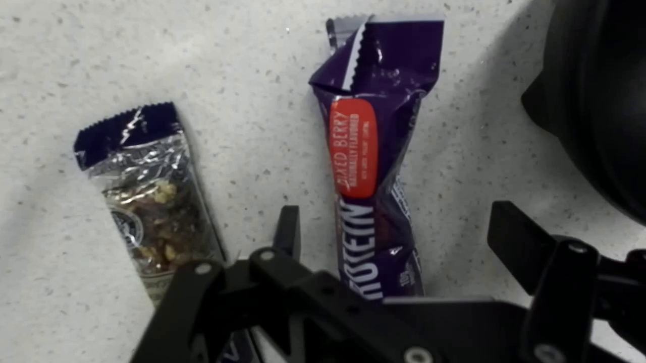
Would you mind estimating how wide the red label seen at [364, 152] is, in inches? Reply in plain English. The red label seen at [364, 152] measures 0.7 inches across.
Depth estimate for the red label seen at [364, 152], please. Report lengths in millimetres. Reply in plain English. From where the picture was taken, the red label seen at [364, 152] is about 134 millimetres away.
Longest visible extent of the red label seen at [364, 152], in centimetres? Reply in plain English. The true length of the red label seen at [364, 152], not its pixel size, is 3.7 centimetres.
